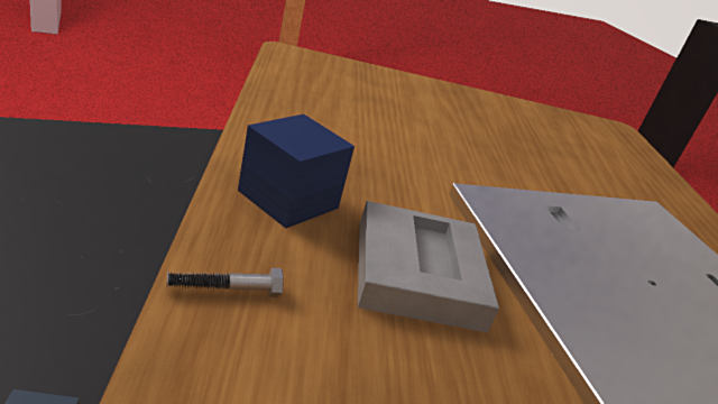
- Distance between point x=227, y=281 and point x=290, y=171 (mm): 75
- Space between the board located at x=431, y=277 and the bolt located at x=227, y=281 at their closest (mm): 39
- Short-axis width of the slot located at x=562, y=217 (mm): 14
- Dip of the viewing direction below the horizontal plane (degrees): 30
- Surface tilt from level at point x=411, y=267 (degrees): 0
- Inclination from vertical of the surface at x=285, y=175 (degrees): 0
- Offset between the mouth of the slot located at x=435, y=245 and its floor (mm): 8
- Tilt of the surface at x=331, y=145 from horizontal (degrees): 1
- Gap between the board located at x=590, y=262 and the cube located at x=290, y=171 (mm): 89
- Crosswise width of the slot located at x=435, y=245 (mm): 23
